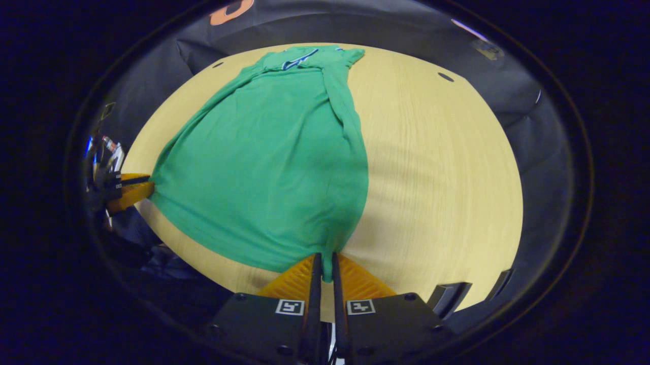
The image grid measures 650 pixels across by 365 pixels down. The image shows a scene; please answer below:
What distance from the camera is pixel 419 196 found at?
15.1cm

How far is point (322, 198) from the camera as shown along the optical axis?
152mm

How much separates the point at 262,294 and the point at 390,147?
196 millimetres

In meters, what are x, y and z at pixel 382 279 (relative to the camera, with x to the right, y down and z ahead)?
(0.054, 0.100, 0.124)

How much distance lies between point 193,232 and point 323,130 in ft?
0.706

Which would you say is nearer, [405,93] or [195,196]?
[195,196]

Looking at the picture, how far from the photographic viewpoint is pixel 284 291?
8.0cm

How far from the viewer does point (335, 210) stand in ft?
0.488

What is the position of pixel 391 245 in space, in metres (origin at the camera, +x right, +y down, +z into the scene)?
(0.062, 0.063, 0.136)

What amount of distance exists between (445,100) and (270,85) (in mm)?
338

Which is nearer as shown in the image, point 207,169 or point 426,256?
point 426,256

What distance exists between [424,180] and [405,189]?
2.9 cm

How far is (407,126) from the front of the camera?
18.5 cm

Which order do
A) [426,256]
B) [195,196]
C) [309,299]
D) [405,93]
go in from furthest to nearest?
[405,93], [195,196], [426,256], [309,299]

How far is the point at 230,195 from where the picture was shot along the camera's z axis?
0.155m

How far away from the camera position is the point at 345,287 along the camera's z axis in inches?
3.39

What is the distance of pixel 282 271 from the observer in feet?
0.443

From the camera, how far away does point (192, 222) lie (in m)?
0.146

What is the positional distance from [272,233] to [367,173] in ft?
0.378

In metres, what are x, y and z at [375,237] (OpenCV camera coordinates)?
(0.046, 0.054, 0.140)

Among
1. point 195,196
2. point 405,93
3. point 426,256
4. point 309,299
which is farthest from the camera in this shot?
point 405,93

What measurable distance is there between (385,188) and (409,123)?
11.9cm

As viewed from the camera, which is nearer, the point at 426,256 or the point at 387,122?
the point at 426,256
